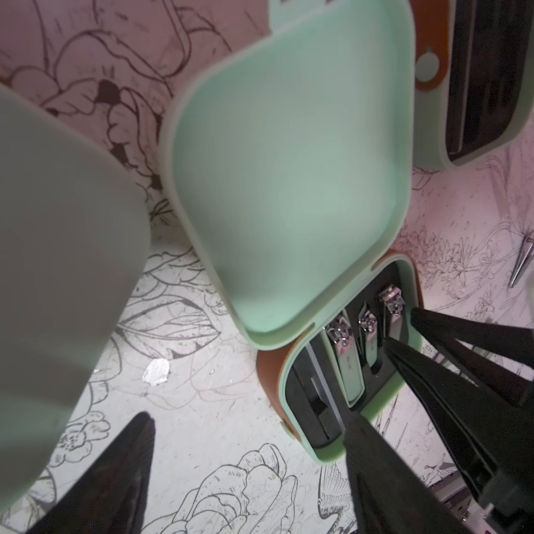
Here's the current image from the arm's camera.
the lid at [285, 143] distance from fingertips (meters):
0.097
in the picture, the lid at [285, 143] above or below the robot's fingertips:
above
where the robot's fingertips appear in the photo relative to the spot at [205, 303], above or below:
below
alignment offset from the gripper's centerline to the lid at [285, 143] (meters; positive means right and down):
(0.013, -0.074)
